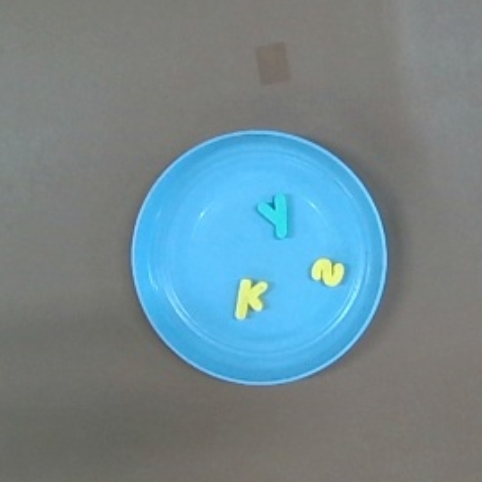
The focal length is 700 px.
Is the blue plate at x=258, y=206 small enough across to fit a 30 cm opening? yes
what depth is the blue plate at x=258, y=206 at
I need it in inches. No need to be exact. ~22 in
